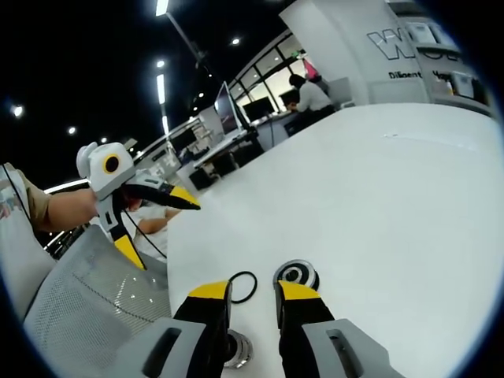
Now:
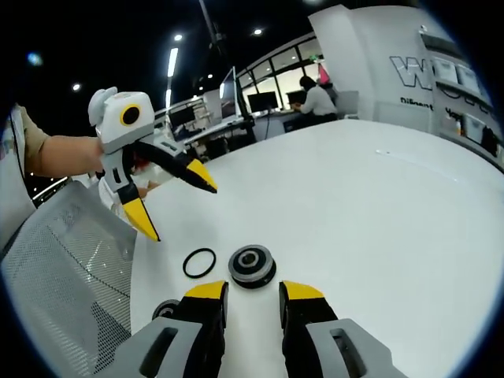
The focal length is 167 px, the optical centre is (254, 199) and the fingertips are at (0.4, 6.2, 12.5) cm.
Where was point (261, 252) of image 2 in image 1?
[304, 267]
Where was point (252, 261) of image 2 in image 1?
[296, 278]
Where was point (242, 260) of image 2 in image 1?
[286, 277]
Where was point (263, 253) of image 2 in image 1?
[305, 268]
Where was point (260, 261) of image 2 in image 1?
[303, 276]
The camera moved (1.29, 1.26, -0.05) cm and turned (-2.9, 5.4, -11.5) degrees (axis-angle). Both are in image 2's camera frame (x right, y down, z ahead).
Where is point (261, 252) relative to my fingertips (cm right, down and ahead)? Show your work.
In image 1: (304, 267)
Lens distortion: too large to triangulate
Depth by eye: about 15.1 cm
Right of the camera = (x - centre x) * depth / focal length = (261 - 254) * 15.1 / 167 = 0.6 cm
Down from the camera = (y - centre y) * depth / focal length = (252 - 199) * 15.1 / 167 = 4.8 cm
From the fingertips = (right, down, depth) - fingertips = (0.6, 4.8, 15.1) - (0.4, 6.2, 12.5) = (0.2, -1.4, 2.6) cm
If I closed now, would that point be between the fingertips? no
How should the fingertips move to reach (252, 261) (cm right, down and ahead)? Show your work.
In image 1: (296, 278)
Lens distortion: too large to triangulate
Depth by eye: about 14.4 cm
Right of the camera: about -0.1 cm
Down from the camera: about 5.6 cm
From the fingertips = (right, down, depth) - fingertips = (-0.1, 5.6, 14.4) - (0.4, 6.2, 12.5) = (-0.5, -0.6, 1.9) cm
If I closed now, would that point be between the fingertips? no
